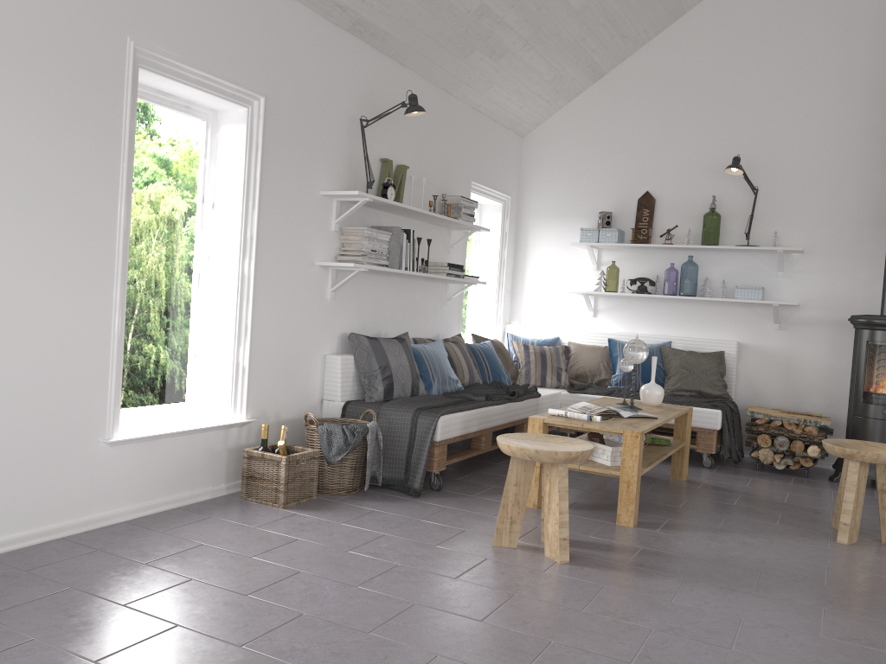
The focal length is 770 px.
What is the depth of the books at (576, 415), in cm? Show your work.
Edge pixels: (547, 411), (613, 418)
True size ≈ 36.3 cm
Size in pixels = √((613 - 547)² + (418 - 411)²) = 66 px
Depth = focal length × true size / size in pixels = 770 × 36.3 / 66 = 423.5 cm
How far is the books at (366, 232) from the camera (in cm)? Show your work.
Edge pixels: (341, 229), (391, 235)
True size ≈ 31.2 cm
Size in pixels = √((391 - 341)² + (235 - 229)²) = 50 px
Depth = focal length × true size / size in pixels = 770 × 31.2 / 50 = 480.5 cm
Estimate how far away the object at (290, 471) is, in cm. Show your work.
Edge pixels: (292, 445), (292, 504)
True size ≈ 29.8 cm
Size in pixels = 504 - 445 = 59 px
Depth = focal length × true size / size in pixels = 770 × 29.8 / 59 = 388.9 cm
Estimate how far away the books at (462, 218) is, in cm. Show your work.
Edge pixels: (447, 216), (474, 222)
True size ≈ 20.6 cm
Size in pixels = √((474 - 447)² + (222 - 216)²) = 28 px
Depth = focal length × true size / size in pixels = 770 × 20.6 / 28 = 566.5 cm
